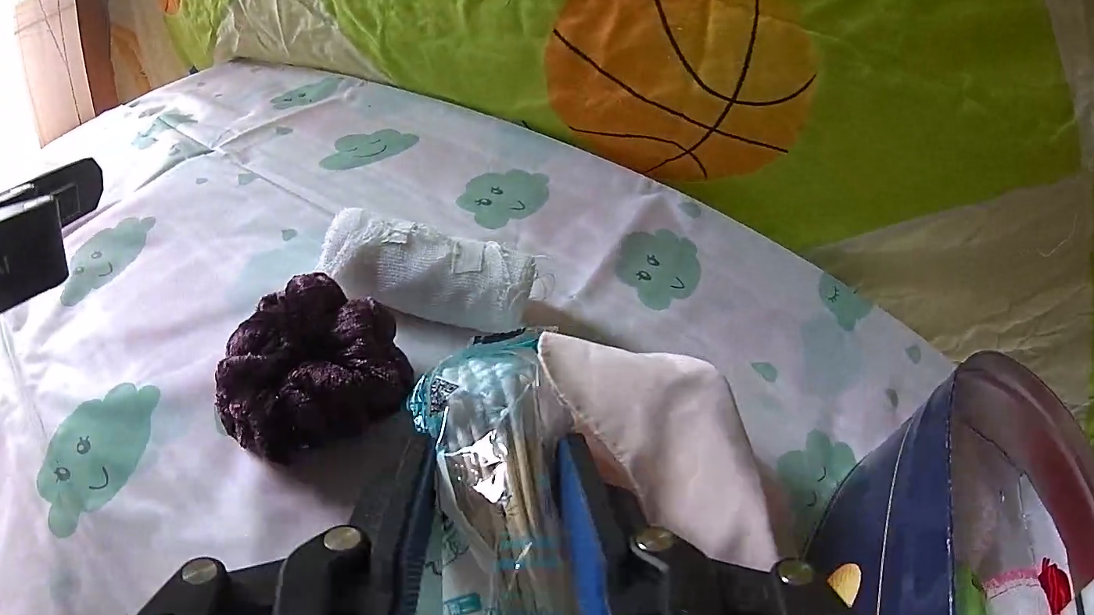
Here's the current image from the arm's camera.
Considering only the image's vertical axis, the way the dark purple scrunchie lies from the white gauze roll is down.
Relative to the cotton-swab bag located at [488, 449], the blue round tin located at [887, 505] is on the right in the image.
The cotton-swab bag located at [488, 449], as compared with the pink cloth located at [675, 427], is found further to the left in the image.
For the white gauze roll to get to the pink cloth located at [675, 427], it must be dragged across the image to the right.
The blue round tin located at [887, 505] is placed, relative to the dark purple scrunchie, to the right in this shot.
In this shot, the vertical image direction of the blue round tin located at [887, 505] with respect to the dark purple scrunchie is down.
